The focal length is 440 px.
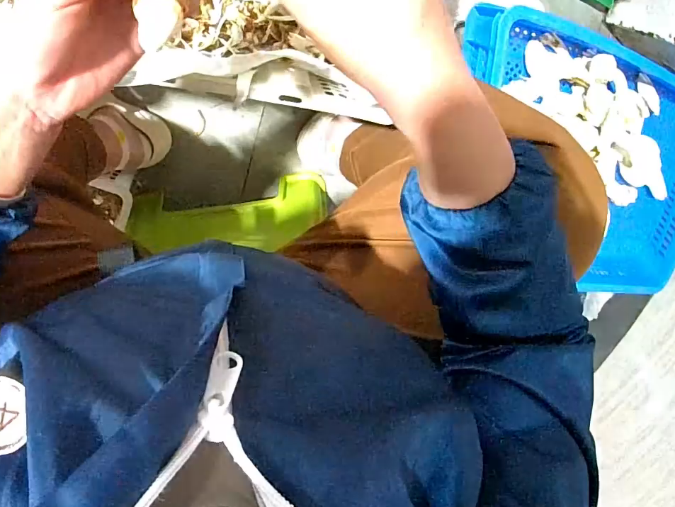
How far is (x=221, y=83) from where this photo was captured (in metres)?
0.38

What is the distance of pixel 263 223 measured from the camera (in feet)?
2.26

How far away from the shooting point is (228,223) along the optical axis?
0.70m

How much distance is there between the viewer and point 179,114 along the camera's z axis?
0.69 meters

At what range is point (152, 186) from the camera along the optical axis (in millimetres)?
753

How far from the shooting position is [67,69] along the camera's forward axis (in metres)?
0.17

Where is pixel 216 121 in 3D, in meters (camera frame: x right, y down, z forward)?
(-0.201, -0.232, 0.712)

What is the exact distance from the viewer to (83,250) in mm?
347

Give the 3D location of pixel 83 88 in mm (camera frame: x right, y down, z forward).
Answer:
(-129, -92, 191)

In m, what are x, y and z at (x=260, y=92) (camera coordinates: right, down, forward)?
(-0.067, -0.153, 0.391)

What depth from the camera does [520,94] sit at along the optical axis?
587mm

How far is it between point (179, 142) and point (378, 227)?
1.611 feet

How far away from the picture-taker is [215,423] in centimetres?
11.6
